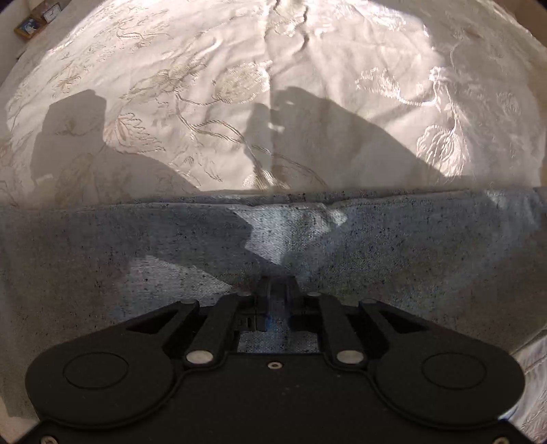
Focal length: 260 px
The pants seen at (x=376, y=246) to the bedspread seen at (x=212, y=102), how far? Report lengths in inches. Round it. The distance from the pants seen at (x=376, y=246) to the bedspread seen at (x=212, y=102) is 7 inches.
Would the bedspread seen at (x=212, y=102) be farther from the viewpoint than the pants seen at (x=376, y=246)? Yes.
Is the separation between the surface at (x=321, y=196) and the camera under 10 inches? Yes.
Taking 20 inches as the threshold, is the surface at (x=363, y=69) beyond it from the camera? No.
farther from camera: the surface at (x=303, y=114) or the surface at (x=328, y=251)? Between the surface at (x=303, y=114) and the surface at (x=328, y=251), the more distant from the lens is the surface at (x=303, y=114).
